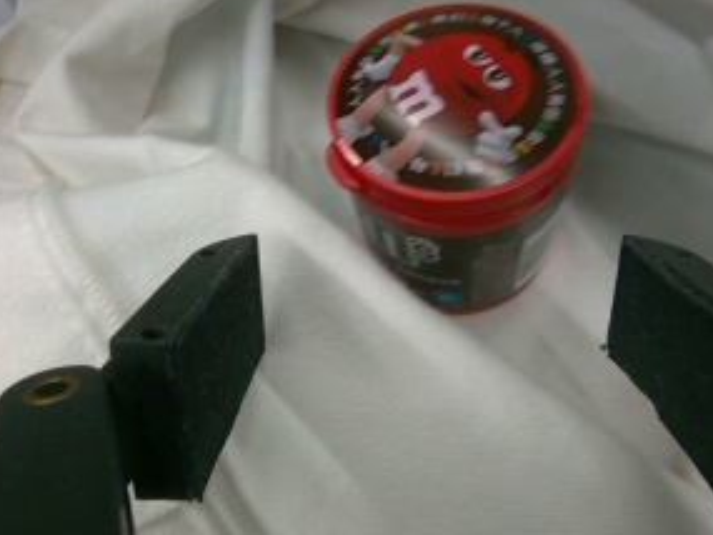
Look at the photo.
Q: Is the lid wider than 10 centimeters across?
A: no
Q: To reach the lid, which vertical direction in the picture must the white cloth bag located at column 439, row 451 travel?
A: up
